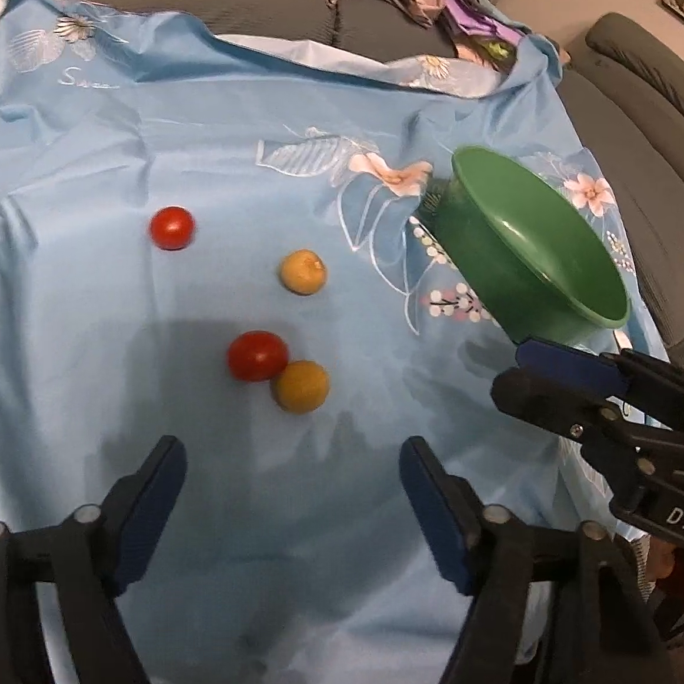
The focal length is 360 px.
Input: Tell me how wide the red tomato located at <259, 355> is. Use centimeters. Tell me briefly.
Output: 2.9 cm or so.
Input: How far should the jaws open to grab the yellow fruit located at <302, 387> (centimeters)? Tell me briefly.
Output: It measures about 2.7 cm.
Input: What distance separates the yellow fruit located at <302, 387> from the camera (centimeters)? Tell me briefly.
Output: It's 16.5 cm away.
